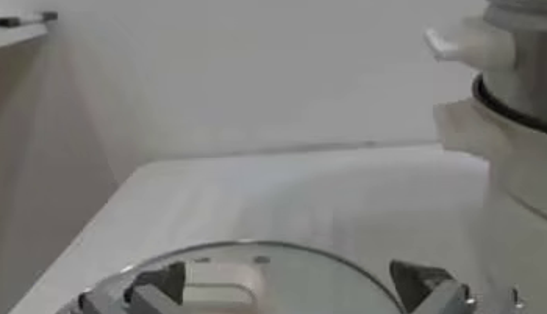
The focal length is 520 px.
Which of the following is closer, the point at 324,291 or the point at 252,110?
the point at 324,291

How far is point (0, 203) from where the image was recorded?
0.795m

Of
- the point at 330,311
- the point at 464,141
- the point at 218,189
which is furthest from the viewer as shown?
the point at 218,189

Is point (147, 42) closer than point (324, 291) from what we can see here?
No

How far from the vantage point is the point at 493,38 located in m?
0.304

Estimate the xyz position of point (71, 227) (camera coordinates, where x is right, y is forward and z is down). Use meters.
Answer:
(-0.318, 0.798, 0.110)

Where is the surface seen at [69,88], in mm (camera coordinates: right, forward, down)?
(-288, 716, -97)

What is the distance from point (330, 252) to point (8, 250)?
0.606 metres

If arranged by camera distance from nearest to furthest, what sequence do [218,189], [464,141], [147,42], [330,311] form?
[464,141] → [330,311] → [218,189] → [147,42]

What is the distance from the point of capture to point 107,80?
70.6 cm

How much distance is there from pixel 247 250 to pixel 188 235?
0.083 meters

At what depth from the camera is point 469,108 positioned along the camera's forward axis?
1.172ft

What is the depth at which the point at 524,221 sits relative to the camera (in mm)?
324

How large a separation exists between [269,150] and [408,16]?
9.95 inches

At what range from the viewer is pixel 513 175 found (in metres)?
0.323

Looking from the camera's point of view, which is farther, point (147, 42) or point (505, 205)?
point (147, 42)

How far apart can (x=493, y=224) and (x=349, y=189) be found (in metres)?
0.230

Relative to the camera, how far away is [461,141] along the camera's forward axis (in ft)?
1.121

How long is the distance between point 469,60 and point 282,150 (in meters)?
0.421

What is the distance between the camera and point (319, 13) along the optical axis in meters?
0.644

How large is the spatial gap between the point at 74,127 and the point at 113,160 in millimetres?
73

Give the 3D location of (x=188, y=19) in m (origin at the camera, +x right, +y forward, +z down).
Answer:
(-0.111, 0.665, -0.179)

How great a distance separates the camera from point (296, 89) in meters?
0.683
